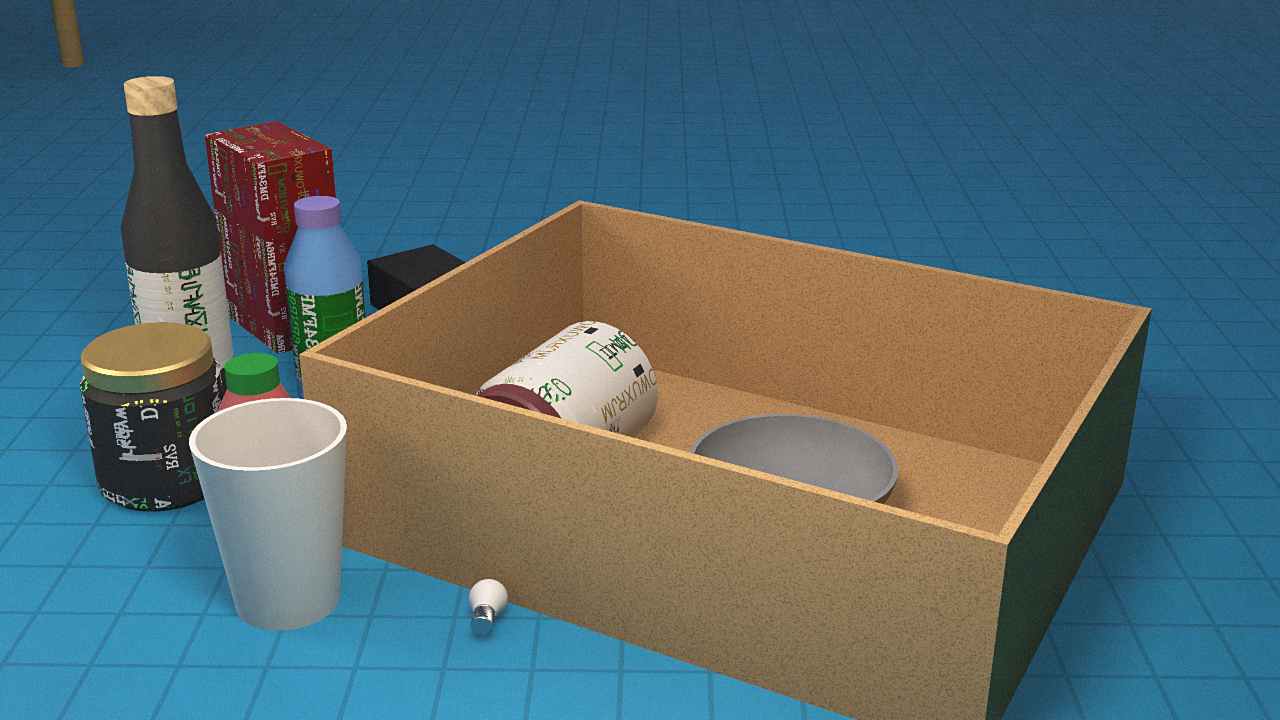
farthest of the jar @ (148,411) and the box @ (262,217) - The box
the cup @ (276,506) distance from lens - 29 inches
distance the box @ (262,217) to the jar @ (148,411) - 9 inches
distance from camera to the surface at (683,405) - 40 inches
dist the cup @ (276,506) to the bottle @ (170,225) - 11 inches
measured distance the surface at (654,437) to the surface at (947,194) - 23 inches
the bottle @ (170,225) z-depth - 37 inches
